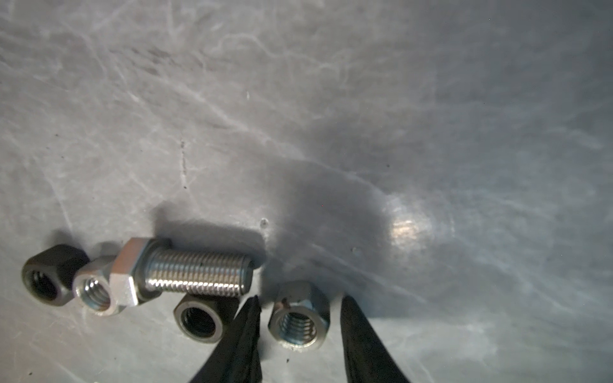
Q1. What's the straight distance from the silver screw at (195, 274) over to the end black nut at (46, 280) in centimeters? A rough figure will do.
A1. I get 9 cm.

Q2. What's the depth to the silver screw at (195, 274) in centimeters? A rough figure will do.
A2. Estimated at 8 cm.

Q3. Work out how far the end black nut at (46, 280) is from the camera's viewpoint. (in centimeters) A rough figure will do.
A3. It's roughly 10 cm from the lens.

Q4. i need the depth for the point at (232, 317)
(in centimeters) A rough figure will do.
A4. I'd say 10 cm.

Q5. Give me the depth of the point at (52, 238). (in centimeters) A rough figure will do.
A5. Roughly 11 cm.

